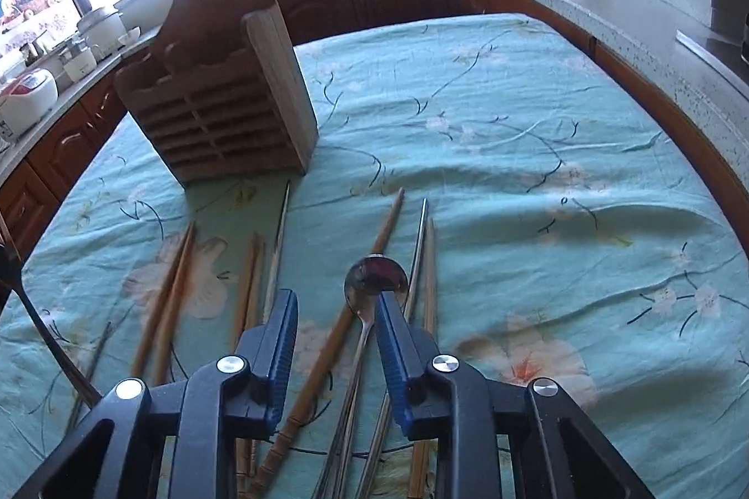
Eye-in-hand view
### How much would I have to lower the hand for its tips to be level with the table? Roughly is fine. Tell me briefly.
To bring its tips level with the table, the hand must descend 6 cm.

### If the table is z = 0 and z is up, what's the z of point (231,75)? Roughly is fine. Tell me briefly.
Relative to the table, the height of point (231,75) is 10 cm.

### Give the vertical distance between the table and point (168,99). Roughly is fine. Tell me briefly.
Point (168,99) is 10 cm above the table.

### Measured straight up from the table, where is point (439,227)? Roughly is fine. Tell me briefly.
Relative to the table, the height of point (439,227) is 0 cm.

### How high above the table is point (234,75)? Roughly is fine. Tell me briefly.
Measured up from the table, point (234,75) is at 10 cm.

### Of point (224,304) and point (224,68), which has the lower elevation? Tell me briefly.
Of point (224,304) and point (224,68), point (224,304) is lower.

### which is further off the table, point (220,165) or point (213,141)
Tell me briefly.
The one that's higher is point (213,141).

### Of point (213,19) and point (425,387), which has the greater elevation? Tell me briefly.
Of point (213,19) and point (425,387), point (213,19) is higher.

